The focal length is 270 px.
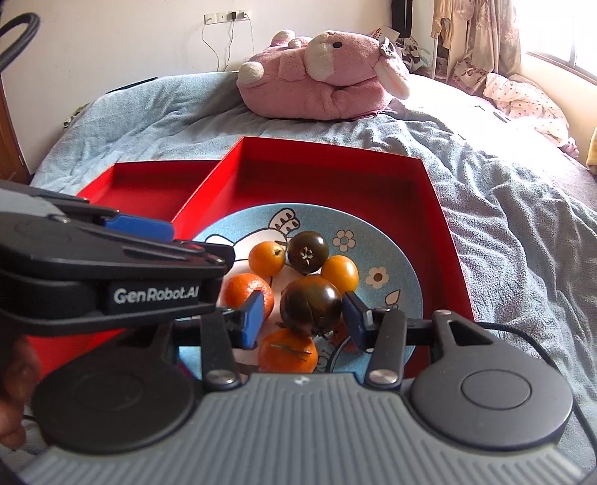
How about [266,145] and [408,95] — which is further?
[408,95]

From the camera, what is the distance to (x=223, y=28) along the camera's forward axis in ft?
5.436

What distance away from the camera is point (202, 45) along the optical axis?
66.35 inches

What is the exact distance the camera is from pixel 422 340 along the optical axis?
0.086m

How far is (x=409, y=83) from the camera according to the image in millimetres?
527

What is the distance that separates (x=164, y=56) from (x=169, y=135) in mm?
1711

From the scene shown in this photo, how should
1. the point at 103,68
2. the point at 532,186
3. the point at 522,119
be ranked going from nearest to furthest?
1. the point at 532,186
2. the point at 522,119
3. the point at 103,68

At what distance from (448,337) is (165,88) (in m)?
0.724

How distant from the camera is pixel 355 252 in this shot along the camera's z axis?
0.270m

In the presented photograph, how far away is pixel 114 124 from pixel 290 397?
0.707 meters

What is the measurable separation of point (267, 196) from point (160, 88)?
48.0 centimetres

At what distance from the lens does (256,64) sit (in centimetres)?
51.7

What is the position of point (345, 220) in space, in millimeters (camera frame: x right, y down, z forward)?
(44, -10, 281)

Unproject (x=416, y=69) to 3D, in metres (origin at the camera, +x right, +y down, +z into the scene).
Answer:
(1.047, -1.473, 2.095)

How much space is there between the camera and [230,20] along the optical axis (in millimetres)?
1630

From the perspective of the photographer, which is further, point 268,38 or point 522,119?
point 268,38

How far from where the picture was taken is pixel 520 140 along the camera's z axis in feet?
2.276

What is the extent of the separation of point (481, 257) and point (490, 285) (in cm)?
4.6

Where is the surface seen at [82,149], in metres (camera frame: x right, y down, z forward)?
(-0.522, -0.190, 0.484)

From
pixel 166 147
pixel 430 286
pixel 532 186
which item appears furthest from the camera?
pixel 166 147

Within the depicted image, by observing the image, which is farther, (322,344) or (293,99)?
(293,99)

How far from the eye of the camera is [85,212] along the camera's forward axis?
0.125 meters

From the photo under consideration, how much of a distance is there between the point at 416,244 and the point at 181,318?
0.245 meters
